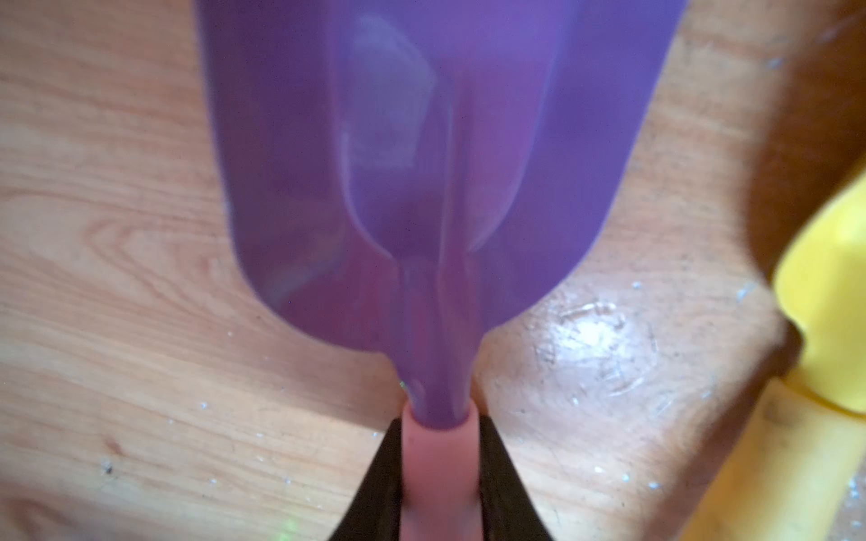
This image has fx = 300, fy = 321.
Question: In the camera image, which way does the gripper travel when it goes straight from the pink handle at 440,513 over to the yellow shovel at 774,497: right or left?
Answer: right

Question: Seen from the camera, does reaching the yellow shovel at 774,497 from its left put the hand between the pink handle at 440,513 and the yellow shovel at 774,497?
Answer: yes

